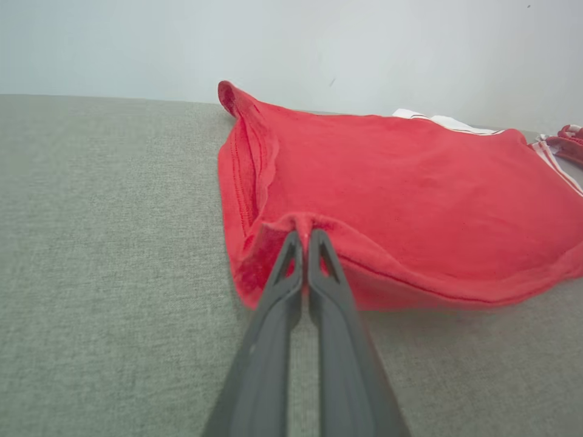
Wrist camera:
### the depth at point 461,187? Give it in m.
The camera is 0.291 m from point 461,187.

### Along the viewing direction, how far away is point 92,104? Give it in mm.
The depth is 326 mm.

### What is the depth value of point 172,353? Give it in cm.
It's roughly 14.0 cm from the lens.

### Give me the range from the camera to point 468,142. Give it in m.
Its depth is about 0.383 m.

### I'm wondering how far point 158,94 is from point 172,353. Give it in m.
Looks like 0.508 m.

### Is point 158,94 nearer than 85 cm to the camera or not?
Yes

